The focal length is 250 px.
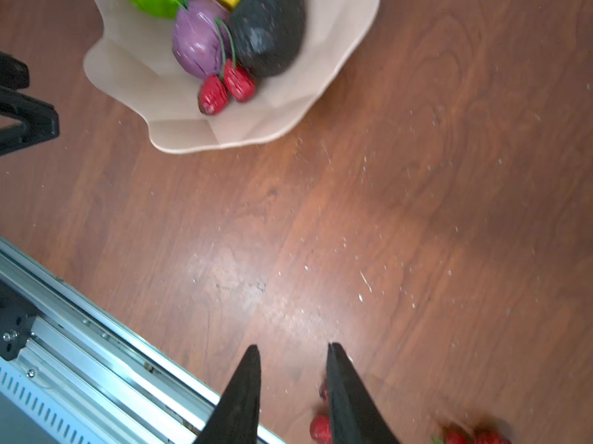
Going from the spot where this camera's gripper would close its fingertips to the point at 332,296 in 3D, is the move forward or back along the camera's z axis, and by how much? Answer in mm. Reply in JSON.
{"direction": "forward", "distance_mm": 151}

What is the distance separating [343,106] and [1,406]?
1.783 ft

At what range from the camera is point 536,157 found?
210 millimetres

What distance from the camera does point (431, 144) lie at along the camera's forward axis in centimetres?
22.5

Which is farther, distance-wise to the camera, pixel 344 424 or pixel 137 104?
pixel 137 104

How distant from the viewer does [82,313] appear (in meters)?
0.324

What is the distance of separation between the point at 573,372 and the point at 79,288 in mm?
502

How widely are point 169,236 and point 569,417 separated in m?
0.396

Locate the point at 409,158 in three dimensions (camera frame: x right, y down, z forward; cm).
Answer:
(10.4, -5.5, 22.9)

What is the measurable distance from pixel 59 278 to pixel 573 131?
551 millimetres

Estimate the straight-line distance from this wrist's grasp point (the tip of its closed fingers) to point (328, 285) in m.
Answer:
0.155

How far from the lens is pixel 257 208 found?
0.258 meters

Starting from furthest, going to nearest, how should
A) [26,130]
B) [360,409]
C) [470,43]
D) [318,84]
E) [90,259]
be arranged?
1. [90,259]
2. [470,43]
3. [318,84]
4. [26,130]
5. [360,409]

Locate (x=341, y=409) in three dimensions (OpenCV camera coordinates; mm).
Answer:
(14, 56, 80)

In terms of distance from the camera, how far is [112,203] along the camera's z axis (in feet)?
0.961

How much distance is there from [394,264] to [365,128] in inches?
4.84

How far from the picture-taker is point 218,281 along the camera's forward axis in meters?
0.268

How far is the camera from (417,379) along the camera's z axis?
233mm

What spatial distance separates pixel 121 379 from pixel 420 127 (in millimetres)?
414

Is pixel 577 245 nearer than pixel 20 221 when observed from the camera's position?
Yes

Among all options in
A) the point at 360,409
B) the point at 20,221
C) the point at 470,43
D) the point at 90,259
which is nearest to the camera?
the point at 360,409

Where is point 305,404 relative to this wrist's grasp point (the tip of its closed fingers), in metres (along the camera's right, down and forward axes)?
(0.011, 0.122, 0.157)

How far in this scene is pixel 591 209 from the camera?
20.4 centimetres

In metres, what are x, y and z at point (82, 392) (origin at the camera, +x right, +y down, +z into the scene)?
(-0.257, 0.193, 0.303)

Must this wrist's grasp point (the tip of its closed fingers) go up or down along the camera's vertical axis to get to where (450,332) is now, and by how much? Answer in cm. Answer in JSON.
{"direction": "down", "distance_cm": 4.4}

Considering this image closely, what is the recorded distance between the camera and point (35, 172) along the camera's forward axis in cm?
31.5

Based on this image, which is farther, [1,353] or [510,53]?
[1,353]
